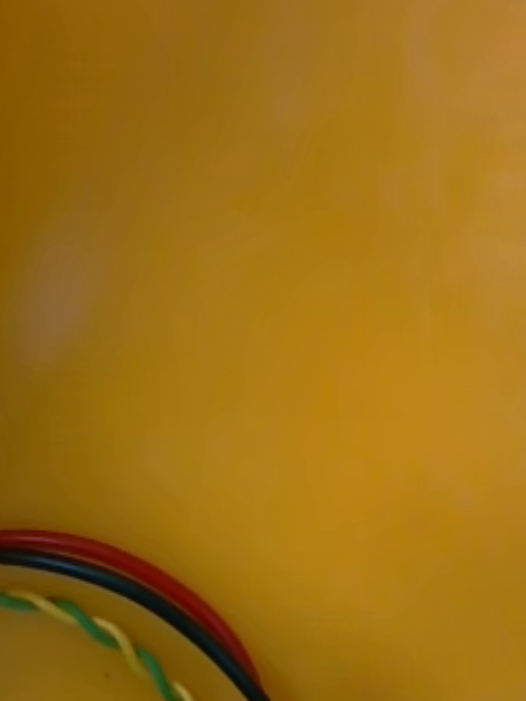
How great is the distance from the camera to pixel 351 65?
81 millimetres

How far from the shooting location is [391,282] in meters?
0.084

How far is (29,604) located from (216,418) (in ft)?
0.099

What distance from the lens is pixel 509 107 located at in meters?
0.080

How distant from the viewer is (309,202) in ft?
0.275

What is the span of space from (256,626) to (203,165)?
4.8cm

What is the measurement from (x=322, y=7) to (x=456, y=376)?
1.39 inches

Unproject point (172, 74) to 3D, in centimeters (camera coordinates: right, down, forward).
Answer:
(-0.8, -2.5, 8.3)

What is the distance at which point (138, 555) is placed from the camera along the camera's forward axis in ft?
0.301

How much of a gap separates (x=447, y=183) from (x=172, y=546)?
0.046 meters

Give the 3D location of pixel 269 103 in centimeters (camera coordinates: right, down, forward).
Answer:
(0.1, -2.2, 8.3)

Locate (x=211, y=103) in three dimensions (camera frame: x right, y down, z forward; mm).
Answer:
(-5, -22, 83)

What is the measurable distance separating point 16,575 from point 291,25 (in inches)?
2.44

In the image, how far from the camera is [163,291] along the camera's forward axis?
87 millimetres

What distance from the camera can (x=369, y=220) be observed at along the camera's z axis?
0.273 ft

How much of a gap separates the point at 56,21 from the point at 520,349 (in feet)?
0.172

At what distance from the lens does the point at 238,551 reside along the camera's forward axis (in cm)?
9.1

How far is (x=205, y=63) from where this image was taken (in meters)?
0.083
